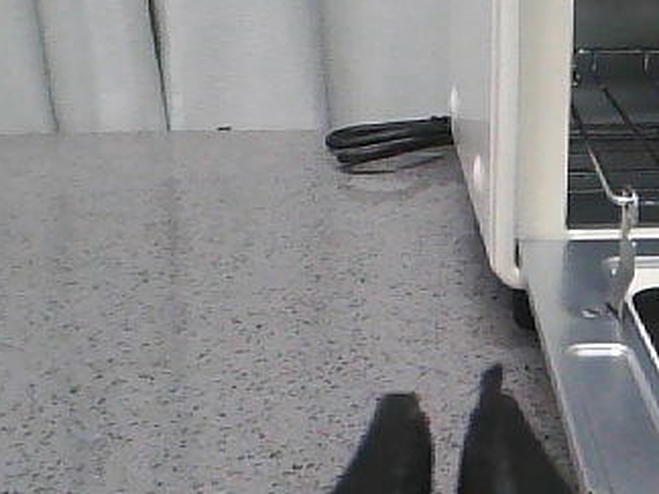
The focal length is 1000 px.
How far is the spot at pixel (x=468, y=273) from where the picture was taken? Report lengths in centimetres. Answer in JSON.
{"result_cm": 44}
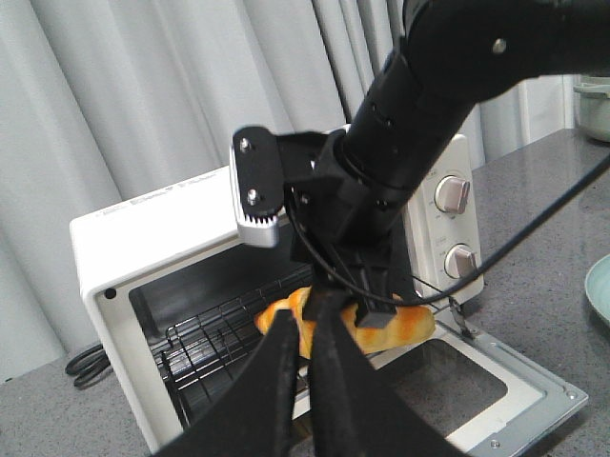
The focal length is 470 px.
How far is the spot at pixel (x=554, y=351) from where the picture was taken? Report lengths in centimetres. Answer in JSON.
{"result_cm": 44}
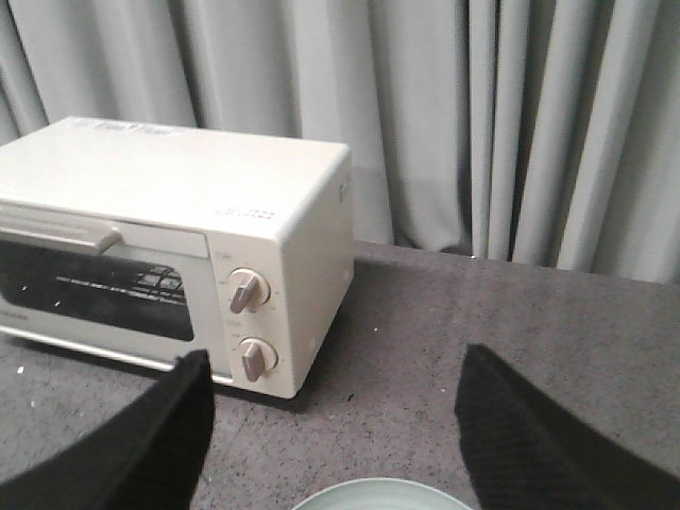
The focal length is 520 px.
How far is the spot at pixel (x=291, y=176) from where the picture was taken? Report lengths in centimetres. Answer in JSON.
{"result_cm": 49}
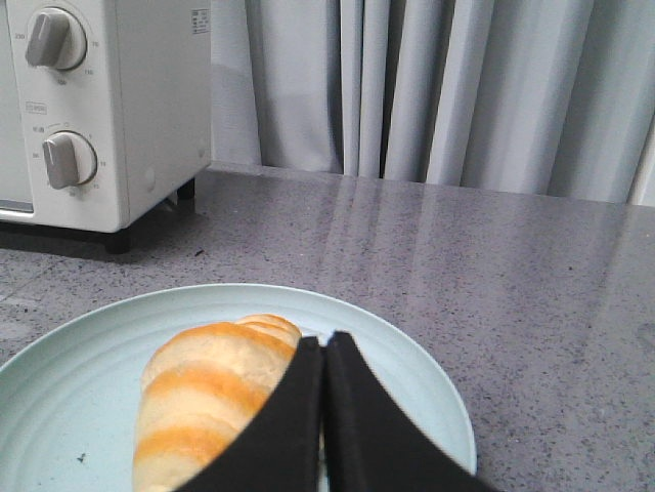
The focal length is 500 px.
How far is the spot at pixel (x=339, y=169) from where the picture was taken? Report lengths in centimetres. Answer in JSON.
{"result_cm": 71}
